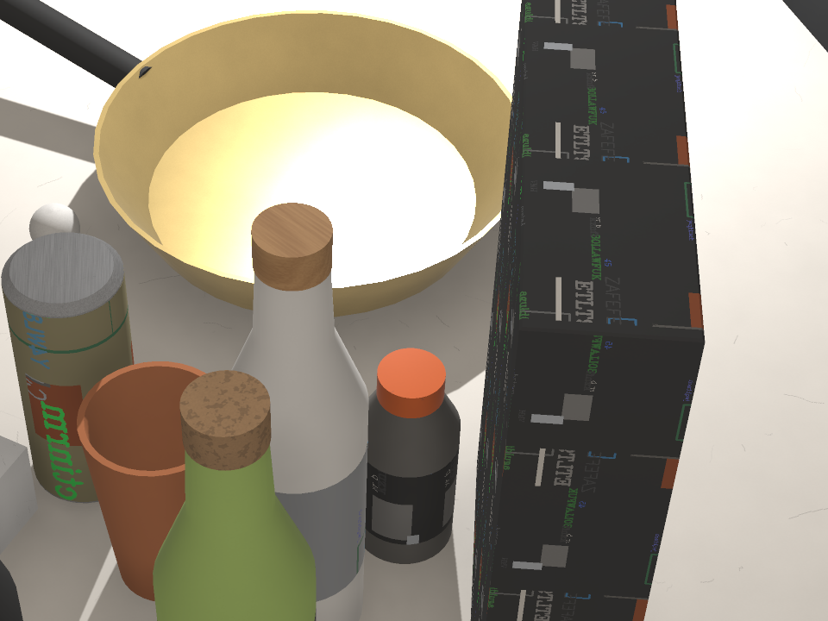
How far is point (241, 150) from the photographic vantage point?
3.394 feet

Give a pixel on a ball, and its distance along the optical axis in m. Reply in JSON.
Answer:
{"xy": [53, 221], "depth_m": 0.954}

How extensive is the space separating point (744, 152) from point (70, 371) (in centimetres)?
46.0

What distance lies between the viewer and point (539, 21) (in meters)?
0.634

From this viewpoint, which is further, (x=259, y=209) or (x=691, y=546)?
(x=259, y=209)

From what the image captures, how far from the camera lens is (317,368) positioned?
2.241ft

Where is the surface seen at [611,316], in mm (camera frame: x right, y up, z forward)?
(59, -2, 529)

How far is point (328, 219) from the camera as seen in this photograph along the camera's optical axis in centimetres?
65.7

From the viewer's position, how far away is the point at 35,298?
758 mm

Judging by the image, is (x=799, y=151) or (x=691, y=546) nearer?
(x=691, y=546)

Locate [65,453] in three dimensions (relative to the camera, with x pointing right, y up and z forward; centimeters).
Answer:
(-16.1, -6.6, 82.1)

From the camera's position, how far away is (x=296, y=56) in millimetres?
1069

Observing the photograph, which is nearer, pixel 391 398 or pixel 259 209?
pixel 391 398

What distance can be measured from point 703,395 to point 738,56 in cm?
29.7

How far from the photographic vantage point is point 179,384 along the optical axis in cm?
78.3

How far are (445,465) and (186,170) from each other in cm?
30.8

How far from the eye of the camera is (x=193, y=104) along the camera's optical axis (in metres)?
1.048

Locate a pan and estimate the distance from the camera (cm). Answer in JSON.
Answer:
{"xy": [296, 136], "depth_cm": 104.5}

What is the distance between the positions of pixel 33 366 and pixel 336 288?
17.6 centimetres
